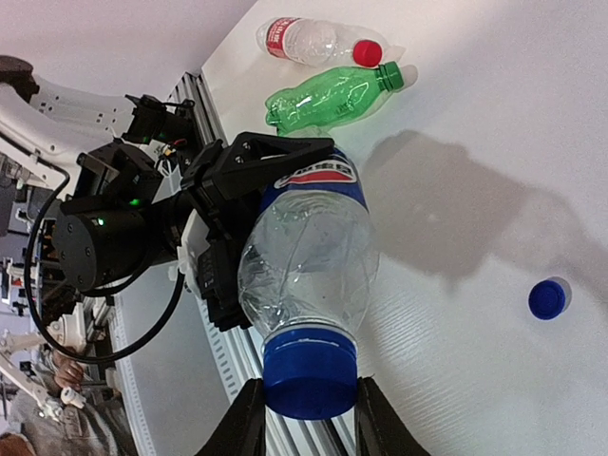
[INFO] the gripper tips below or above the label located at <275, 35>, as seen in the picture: below
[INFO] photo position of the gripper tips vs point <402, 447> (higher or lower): higher
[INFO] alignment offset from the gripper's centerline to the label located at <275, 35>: 40 mm to the left and 162 mm up
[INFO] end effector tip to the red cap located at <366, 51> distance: 332 mm
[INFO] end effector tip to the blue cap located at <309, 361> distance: 18 mm
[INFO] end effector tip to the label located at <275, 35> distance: 437 mm
